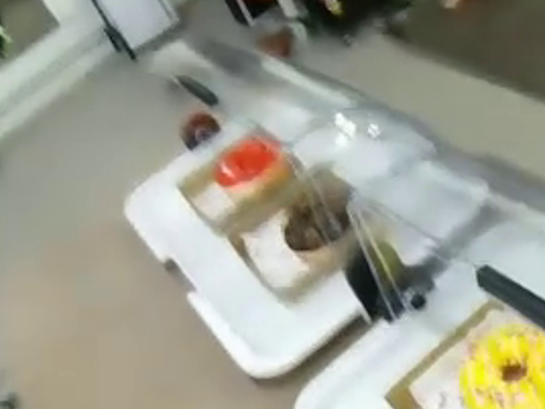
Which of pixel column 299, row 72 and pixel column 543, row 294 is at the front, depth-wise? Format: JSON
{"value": "pixel column 543, row 294"}
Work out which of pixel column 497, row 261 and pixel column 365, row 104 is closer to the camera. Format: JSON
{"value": "pixel column 497, row 261"}
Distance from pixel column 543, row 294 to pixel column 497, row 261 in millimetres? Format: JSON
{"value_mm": 43}
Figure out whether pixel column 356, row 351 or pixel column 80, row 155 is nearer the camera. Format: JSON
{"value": "pixel column 356, row 351"}
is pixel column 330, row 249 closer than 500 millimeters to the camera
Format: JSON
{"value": false}
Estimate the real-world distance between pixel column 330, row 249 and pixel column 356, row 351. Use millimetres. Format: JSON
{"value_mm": 149}
